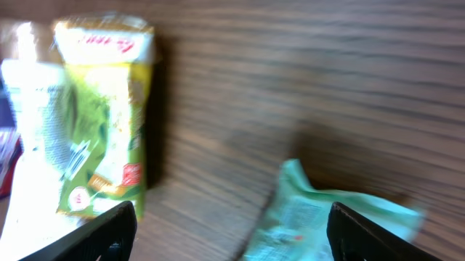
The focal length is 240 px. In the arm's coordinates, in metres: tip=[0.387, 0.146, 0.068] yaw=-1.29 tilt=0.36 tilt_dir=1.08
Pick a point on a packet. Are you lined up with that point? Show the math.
Packet: pixel (104, 42)
Spot straight below the gripper: (258, 159)
Gap right in the image ≈ -0.080 m
Gap up in the image ≈ 0.075 m
Image right, in the arm's axes = (cos(yaw), sin(yaw)) = (cos(-1.29), sin(-1.29)) = (0.277, -0.961)
Image up, in the arm's axes = (-sin(yaw), cos(yaw)) = (0.961, 0.277)
Move = gap right * image right + gap up * image up = -0.080 * (0.277, -0.961) + 0.075 * (0.961, 0.277) = (0.050, 0.098) m
New position = tip + move = (0.387, 0.146) + (0.050, 0.098) = (0.437, 0.244) m
Distance to move = sqrt(0.050^2 + 0.098^2) = 0.110 m
Lined up (within 0.02 m)? 0.110 >= 0.02, so no
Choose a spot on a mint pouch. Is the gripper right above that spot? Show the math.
Mint pouch: pixel (289, 238)
Spot straight below the gripper: (258, 159)
Gap right in the image ≈ 0.025 m
Gap up in the image ≈ -0.039 m
Image right, in the arm's axes = (cos(yaw), sin(yaw)) = (cos(-1.29), sin(-1.29)) = (0.277, -0.961)
Image up, in the arm's axes = (-sin(yaw), cos(yaw)) = (0.961, 0.277)
Move = gap right * image right + gap up * image up = 0.025 * (0.277, -0.961) + (-0.039) * (0.961, 0.277) = (-0.031, -0.035) m
New position = tip + move = (0.387, 0.146) + (-0.031, -0.035) = (0.356, 0.111) m
Distance to move = sqrt((-0.031)^2 + (-0.035)^2) = 0.047 m
Lined up (within 0.02 m)? 0.047 >= 0.02, so no
